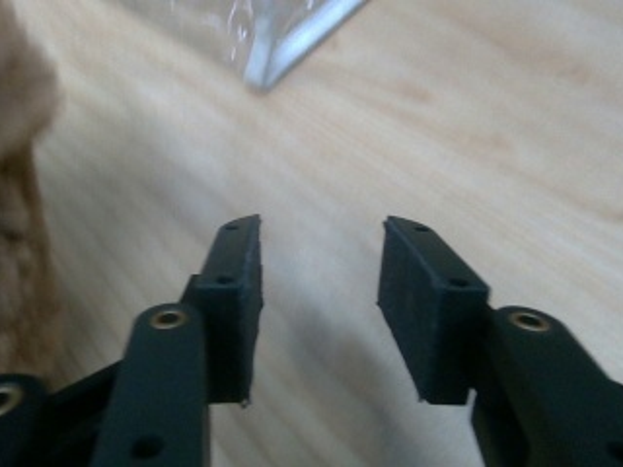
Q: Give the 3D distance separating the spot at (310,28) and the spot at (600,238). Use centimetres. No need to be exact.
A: About 15 cm.
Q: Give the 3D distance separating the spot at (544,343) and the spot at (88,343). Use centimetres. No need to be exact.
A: About 12 cm.
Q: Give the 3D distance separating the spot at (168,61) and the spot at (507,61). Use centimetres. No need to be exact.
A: About 15 cm.
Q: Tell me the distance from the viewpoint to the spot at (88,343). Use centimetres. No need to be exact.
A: About 12 cm.
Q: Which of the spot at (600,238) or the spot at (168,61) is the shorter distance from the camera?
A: The spot at (600,238).
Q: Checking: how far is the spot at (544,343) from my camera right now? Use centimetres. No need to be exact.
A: About 7 cm.
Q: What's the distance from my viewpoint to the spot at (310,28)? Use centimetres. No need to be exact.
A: About 20 cm.
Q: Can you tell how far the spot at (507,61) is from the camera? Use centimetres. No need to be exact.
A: About 20 cm.
